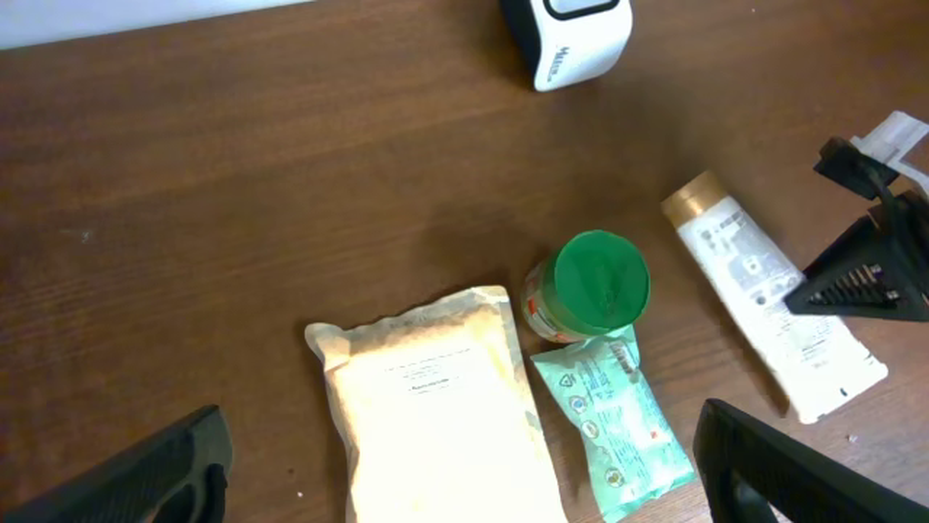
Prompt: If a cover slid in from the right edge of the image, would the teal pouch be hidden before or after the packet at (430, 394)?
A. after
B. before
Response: B

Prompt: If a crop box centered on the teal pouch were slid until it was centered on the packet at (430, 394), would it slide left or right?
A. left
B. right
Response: A

